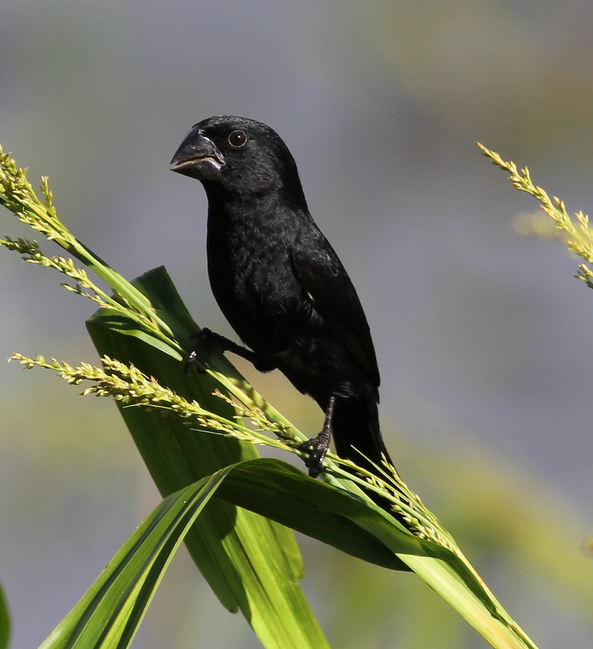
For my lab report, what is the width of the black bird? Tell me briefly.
Somewhere near 0.048 m.

